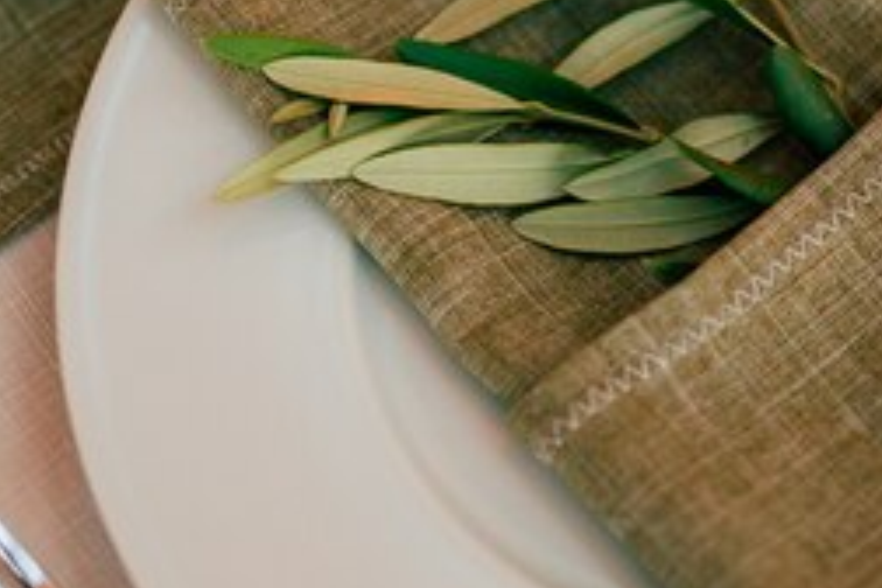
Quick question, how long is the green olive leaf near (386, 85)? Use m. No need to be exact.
The true length of the green olive leaf near (386, 85), not its pixel size, is 0.05 m.
